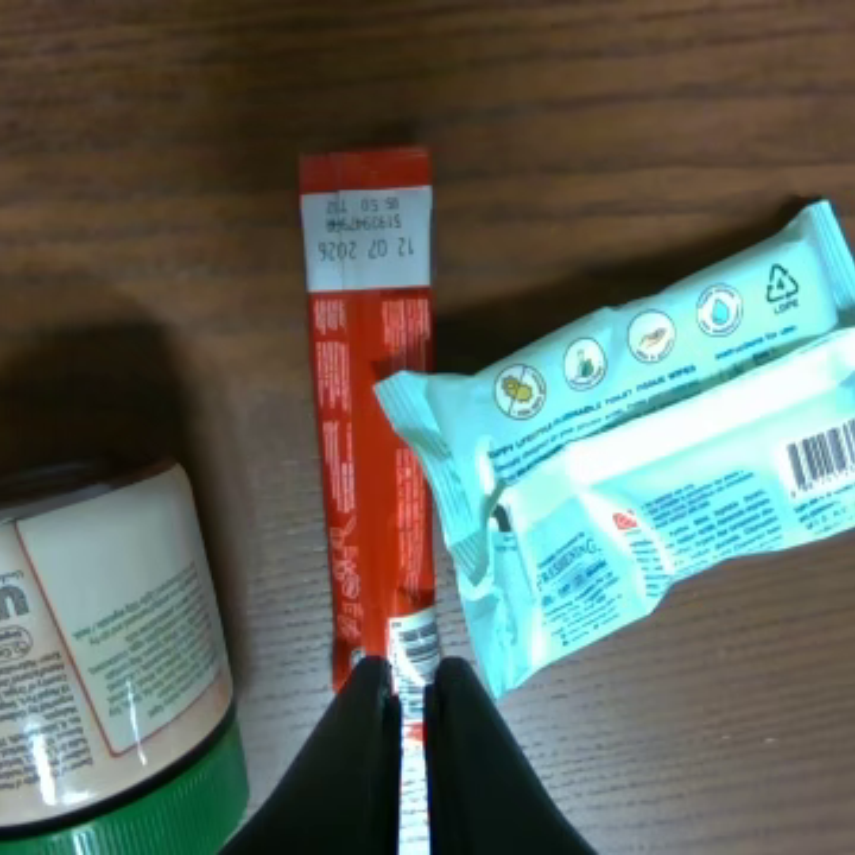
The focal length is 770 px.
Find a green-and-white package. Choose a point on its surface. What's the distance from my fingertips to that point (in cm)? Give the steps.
Where the fingertips would meet: at (397, 701), depth: about 9.5 cm
Green-and-white package: at (632, 459), depth: about 18.7 cm
Ahead = object depth - fingertip depth = 18.7 - 9.5 = 9.2 cm
Right of the fingertips: about 5.6 cm
Down from the fingertips: about -2.6 cm
Straight-line distance = sqrt(ahead^2 + right^2 + down^2) = sqrt(9.2^2 + 5.6^2 + (-2.6)^2) = 11.1 cm
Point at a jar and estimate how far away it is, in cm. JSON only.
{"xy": [32, 571], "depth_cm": 13.7}
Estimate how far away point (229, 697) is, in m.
0.177
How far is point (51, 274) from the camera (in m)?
0.196
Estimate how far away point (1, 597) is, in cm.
13.6
